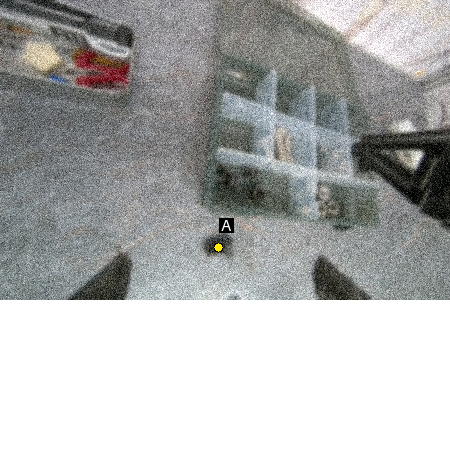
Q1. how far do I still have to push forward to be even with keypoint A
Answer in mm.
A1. 92 millimeters

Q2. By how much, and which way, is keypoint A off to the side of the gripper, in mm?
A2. 1 millimeter left

